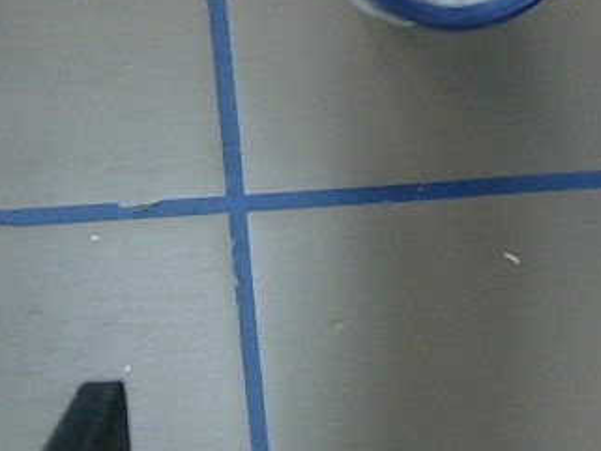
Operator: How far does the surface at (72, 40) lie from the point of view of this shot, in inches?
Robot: 17.9
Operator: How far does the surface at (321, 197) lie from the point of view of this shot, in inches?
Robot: 18.4
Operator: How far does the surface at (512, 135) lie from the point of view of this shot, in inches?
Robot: 17.9
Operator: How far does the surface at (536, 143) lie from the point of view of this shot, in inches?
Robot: 17.9
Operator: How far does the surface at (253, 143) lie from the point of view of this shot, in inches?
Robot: 18.2
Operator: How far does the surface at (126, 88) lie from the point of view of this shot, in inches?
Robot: 18.1
